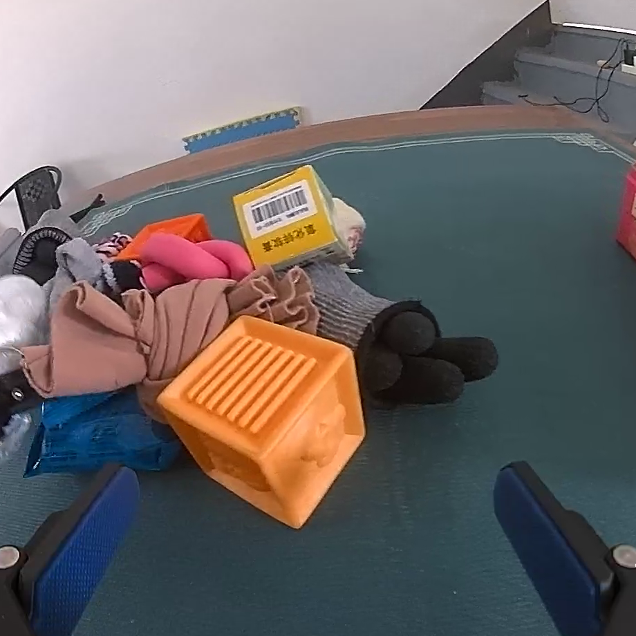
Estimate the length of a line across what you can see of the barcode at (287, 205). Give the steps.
Actual size ≈ 3.8 cm
Edges: (245, 222), (313, 195)
Size in pixels = √((313 - 245)² + (222 - 195)²) = 73 px
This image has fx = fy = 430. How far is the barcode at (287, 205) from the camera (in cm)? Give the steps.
Distance = focal length × actual size / size in pixels = 430 × 3.8 / 73 = 22.4 cm
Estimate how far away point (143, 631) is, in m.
0.129
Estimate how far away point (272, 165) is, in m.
0.514
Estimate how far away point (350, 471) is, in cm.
17.2
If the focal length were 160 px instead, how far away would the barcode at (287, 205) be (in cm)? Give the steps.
Distance = focal length × actual size / size in pixels = 160 × 3.8 / 73 = 8.3 cm
